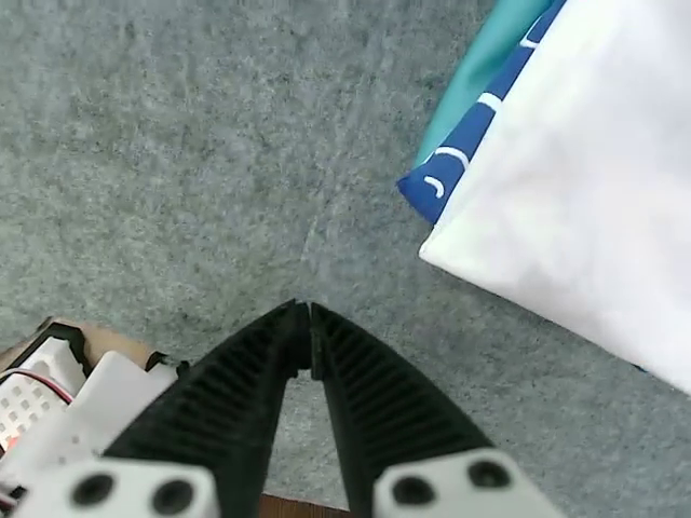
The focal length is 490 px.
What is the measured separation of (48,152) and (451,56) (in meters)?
0.180

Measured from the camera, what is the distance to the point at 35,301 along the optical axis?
245mm

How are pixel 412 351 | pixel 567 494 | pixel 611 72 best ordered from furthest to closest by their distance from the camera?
pixel 567 494 → pixel 412 351 → pixel 611 72

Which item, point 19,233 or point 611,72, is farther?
point 19,233

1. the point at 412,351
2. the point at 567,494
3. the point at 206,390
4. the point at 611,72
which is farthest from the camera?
the point at 567,494

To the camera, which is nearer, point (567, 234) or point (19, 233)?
point (567, 234)

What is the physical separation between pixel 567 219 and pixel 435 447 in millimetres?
133

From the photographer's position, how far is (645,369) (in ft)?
0.669

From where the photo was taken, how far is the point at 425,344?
0.264 m

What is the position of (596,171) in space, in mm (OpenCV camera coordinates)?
(95, -30, 183)

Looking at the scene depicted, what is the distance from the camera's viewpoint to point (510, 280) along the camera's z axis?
0.659 ft

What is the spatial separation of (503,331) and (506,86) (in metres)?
0.132

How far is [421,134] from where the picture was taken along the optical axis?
219 mm

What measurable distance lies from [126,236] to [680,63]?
9.27 inches

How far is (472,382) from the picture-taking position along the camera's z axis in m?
0.276

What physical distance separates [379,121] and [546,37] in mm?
72

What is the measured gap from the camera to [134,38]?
0.656 ft

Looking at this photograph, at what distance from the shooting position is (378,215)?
234 millimetres

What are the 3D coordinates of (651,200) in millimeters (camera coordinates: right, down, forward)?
(117, -20, 185)

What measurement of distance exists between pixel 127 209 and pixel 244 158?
0.060 meters

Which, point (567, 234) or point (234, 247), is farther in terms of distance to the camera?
point (234, 247)

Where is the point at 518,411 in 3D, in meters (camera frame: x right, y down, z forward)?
(0.104, 0.092, 0.286)

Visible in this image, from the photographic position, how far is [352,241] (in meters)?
0.239
